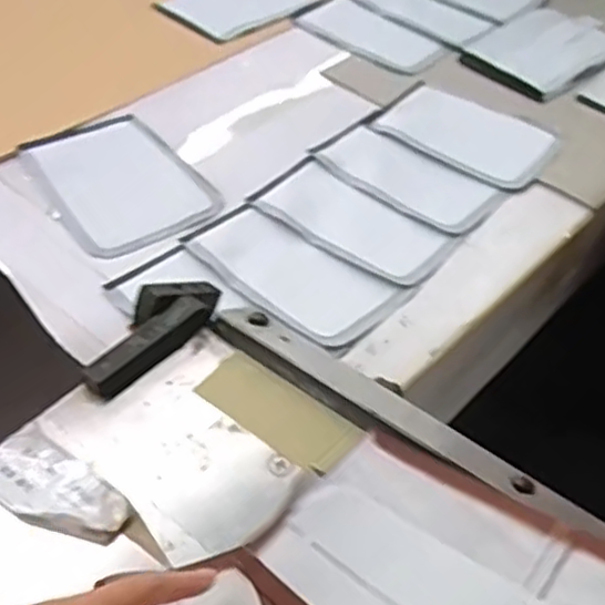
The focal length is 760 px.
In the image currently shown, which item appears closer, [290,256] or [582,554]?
[582,554]

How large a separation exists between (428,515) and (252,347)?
0.15 m

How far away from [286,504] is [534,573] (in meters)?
0.13

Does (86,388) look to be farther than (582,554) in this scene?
Yes

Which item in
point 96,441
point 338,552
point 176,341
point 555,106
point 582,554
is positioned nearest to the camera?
point 582,554

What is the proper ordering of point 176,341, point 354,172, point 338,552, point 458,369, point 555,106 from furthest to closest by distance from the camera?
point 555,106
point 354,172
point 458,369
point 176,341
point 338,552

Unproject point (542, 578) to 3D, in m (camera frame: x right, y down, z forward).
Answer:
(0.104, 0.121, 0.318)

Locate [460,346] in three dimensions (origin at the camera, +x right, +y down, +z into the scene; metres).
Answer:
(0.131, 0.036, 0.627)

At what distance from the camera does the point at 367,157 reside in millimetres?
773

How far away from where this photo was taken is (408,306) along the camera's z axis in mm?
641

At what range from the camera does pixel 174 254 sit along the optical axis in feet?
2.28

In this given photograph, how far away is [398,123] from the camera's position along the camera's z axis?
81.1 centimetres

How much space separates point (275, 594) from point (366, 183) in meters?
0.47

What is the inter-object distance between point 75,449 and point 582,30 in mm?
828

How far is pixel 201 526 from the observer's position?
377 mm

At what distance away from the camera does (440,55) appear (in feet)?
3.03

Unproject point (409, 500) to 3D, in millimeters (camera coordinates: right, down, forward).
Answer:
(53, 98, 369)

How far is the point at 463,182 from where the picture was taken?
0.75 metres

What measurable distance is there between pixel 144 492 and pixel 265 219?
37.1 centimetres

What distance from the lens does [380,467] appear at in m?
0.39

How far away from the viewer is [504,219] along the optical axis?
0.72m

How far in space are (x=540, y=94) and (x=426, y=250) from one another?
1.019ft

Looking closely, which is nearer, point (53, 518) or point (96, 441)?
point (53, 518)
